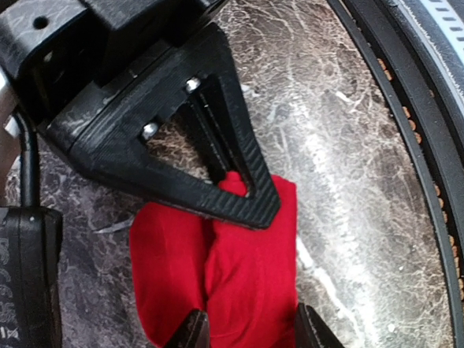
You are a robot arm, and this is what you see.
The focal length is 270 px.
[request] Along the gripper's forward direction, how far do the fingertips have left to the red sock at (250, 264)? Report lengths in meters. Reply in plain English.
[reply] The approach-axis offset between the TCP and the red sock at (250, 264) is 0.019 m.
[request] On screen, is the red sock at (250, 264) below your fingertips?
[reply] No.
